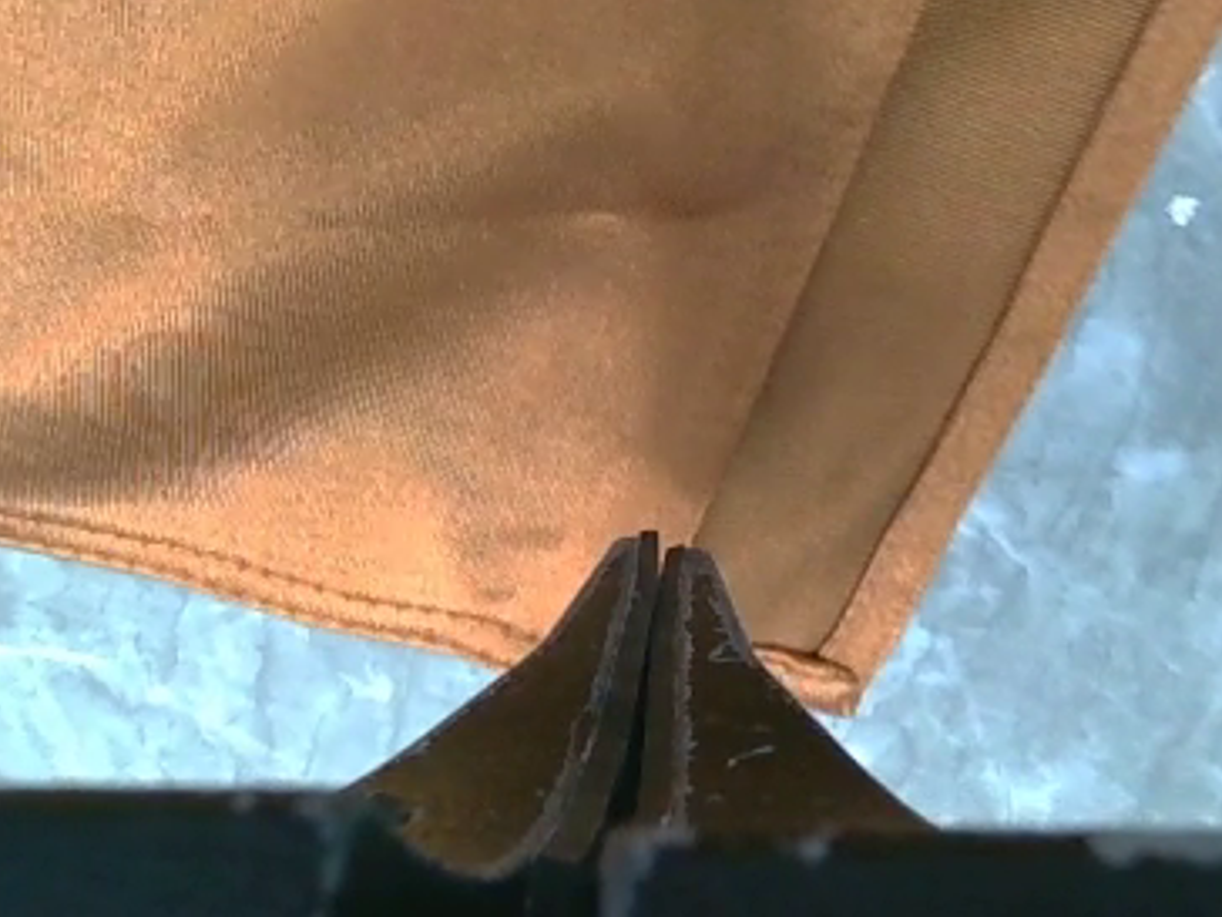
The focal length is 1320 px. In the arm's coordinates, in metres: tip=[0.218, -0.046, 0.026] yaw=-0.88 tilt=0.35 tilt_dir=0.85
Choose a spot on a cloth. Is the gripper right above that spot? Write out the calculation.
Cloth: pixel (334, 112)
Spot straight below the gripper: (686, 475)
Offset right in the image ≈ -0.038 m
Offset up in the image ≈ 0.047 m
Image right, in the arm's axes = (cos(yaw), sin(yaw)) = (cos(-0.88), sin(-0.88)) = (0.637, -0.771)
Image up, in the arm's axes = (-sin(yaw), cos(yaw)) = (0.771, 0.637)
Move = offset right × image right + offset up × image up = -0.038 × (0.637, -0.771) + 0.047 × (0.771, 0.637) = (0.012, 0.059) m
New position = tip + move = (0.218, -0.046) + (0.012, 0.059) = (0.230, 0.013) m
Distance to move = √(0.012² + 0.059²) = 0.060 m
Lined up (within 0.02 m)? 0.060 ≥ 0.02, so no
